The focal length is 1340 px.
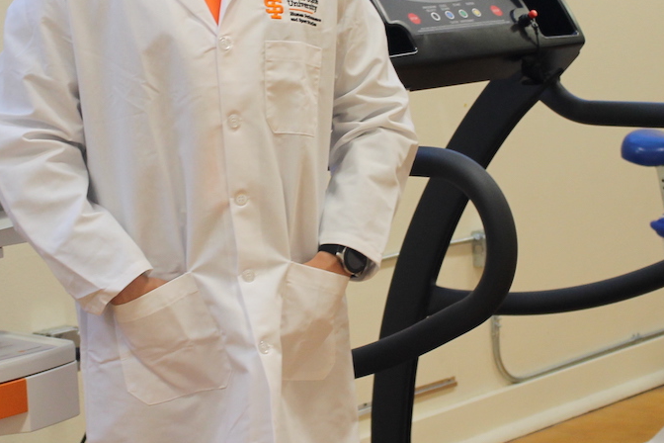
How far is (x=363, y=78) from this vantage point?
2.02 m

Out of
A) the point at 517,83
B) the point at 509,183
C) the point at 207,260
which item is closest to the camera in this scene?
the point at 207,260

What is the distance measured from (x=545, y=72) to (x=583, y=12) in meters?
1.60

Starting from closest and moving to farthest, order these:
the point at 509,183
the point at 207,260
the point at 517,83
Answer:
1. the point at 207,260
2. the point at 517,83
3. the point at 509,183

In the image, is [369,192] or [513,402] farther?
[513,402]

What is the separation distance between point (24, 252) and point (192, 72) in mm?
1238

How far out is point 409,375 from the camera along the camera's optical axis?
273cm

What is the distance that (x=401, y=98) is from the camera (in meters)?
2.03

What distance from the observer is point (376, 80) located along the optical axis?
2.02m

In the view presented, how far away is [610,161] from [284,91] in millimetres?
2591

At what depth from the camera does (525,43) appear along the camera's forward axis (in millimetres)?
2493

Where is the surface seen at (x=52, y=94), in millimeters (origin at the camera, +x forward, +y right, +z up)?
(1809, -383, 174)

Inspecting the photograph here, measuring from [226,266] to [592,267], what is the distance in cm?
261

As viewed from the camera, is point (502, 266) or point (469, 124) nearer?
point (502, 266)

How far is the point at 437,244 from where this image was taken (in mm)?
2608

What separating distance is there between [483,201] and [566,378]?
2.29 metres

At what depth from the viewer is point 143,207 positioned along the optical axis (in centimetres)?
183

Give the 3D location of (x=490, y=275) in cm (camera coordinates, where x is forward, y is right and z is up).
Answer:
(206, 24, -8)

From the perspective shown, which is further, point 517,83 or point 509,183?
point 509,183

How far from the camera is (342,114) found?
2.03m

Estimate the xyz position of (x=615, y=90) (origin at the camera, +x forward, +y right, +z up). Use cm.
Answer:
(422, 88, 41)

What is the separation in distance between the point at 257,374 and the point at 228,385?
0.07 m

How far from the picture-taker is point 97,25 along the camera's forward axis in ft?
6.03
